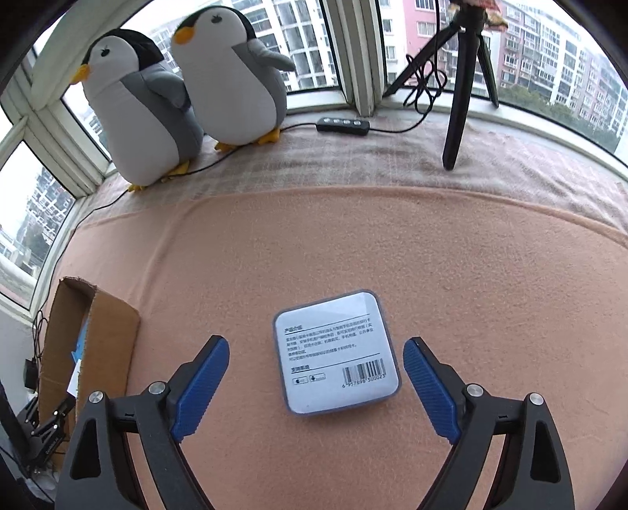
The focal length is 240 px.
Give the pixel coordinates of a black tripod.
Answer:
(461, 79)

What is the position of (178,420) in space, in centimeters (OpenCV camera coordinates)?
(-4.3, 4.7, 5.7)

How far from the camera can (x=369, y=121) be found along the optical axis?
0.855 ft

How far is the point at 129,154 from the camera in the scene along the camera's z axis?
260 mm

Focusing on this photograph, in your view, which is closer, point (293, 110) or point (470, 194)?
point (470, 194)

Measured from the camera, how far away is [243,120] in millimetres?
252

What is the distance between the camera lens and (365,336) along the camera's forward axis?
0.450 feet

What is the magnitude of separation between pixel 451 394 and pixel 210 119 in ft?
1.166

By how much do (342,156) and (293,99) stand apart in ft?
0.554

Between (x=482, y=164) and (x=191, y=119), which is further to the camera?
(x=191, y=119)

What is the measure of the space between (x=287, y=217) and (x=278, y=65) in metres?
0.185

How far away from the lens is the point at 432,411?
7.3cm

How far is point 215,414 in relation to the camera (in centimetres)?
15.3

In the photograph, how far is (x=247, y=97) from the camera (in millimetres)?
223

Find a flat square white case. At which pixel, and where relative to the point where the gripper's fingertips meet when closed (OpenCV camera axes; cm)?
[336, 353], offset (1.1, 1.1, 0.7)

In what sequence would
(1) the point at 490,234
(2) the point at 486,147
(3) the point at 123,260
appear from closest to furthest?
1. (1) the point at 490,234
2. (2) the point at 486,147
3. (3) the point at 123,260

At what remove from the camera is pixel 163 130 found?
9.88 inches

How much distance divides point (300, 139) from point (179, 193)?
0.595 ft

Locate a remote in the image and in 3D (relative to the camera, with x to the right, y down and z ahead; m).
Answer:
(343, 125), at (0.035, -0.184, 0.264)

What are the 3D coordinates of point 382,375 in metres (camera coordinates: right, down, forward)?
(0.038, 0.058, 0.125)
